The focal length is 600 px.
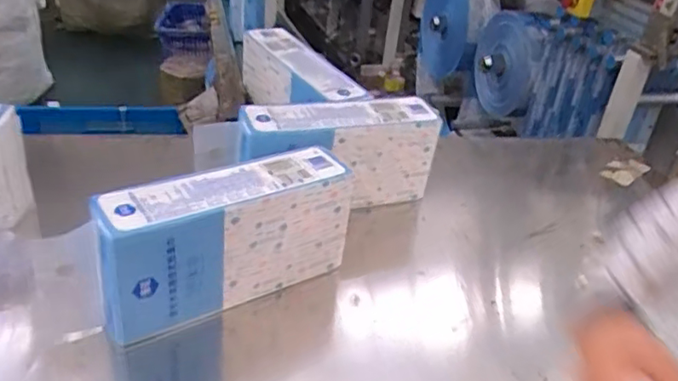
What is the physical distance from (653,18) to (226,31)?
1440 millimetres

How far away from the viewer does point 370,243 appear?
0.997 m

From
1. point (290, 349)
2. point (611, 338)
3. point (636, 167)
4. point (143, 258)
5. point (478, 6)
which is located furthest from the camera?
point (478, 6)

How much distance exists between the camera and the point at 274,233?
2.469ft

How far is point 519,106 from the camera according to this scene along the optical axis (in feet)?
8.191

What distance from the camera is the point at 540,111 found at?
2129mm

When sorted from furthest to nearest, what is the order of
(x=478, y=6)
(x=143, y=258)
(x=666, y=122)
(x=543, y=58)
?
(x=478, y=6)
(x=543, y=58)
(x=666, y=122)
(x=143, y=258)

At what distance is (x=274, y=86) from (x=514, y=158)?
0.988 metres

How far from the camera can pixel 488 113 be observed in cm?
261.6

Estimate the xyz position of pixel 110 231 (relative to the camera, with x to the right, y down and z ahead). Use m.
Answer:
(-0.237, 0.043, 0.617)

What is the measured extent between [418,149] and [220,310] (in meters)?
0.424

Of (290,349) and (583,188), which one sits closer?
(290,349)

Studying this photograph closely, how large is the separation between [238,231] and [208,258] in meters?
0.047

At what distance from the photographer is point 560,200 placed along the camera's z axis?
1.938 metres

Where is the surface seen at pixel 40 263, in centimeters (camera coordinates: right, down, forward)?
(-31.5, 7.7, 63.0)

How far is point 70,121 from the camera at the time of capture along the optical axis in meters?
1.684

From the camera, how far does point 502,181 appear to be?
6.189 feet

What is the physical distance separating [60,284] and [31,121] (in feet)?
3.878

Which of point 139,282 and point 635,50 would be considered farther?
point 635,50

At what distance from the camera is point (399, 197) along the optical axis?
40.41 inches

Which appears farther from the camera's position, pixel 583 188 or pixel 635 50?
pixel 583 188

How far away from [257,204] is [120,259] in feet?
0.550

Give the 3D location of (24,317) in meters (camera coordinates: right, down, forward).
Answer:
(-0.355, 0.144, 0.672)
